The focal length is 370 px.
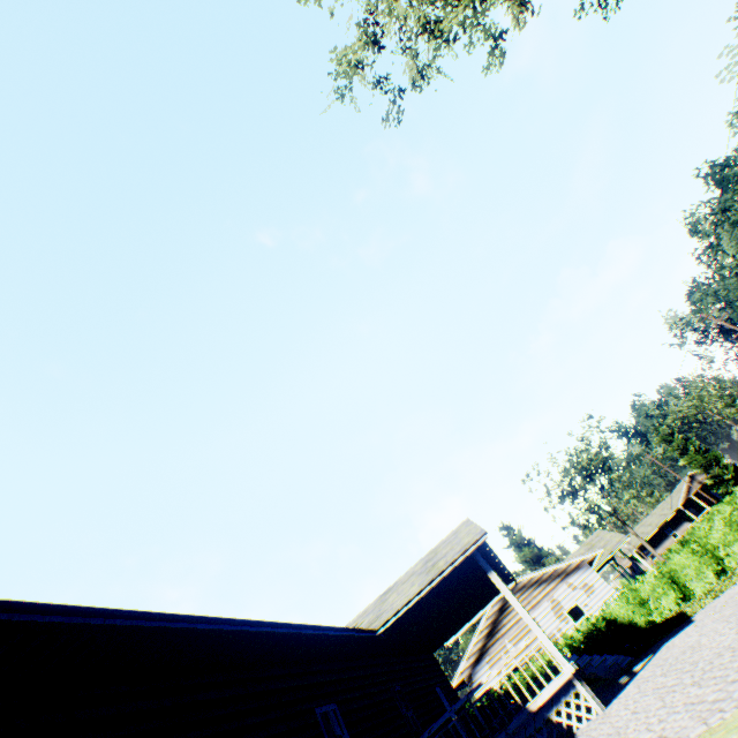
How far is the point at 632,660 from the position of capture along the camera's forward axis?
1087 centimetres

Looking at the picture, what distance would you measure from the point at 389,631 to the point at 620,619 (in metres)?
15.1

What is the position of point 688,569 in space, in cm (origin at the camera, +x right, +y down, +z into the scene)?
(1650, 1032, 1903)

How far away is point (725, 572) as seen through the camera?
18531 millimetres

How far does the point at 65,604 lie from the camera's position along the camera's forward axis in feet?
12.8

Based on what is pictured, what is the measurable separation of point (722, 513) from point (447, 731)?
23687 mm

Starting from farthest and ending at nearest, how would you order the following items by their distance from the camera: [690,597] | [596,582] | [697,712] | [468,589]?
[596,582], [690,597], [468,589], [697,712]

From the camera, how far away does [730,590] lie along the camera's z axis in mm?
11242

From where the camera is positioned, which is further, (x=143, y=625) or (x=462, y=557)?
(x=462, y=557)

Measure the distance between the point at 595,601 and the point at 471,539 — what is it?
1663 cm

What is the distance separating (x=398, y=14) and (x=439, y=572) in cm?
1703

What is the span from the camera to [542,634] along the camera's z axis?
9695 millimetres

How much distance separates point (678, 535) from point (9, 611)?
262 ft

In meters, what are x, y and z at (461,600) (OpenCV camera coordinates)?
(3.76, 9.37, 14.95)

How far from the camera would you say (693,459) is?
48531mm

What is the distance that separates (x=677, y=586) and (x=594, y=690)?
11883 millimetres

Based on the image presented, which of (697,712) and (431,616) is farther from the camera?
(431,616)

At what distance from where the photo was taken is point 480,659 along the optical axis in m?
22.3

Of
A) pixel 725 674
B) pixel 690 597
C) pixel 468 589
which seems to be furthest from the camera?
pixel 690 597

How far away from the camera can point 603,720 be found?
25.7ft

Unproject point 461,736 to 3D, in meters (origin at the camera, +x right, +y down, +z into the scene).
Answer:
(3.58, 14.18, 14.24)

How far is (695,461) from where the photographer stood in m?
47.5
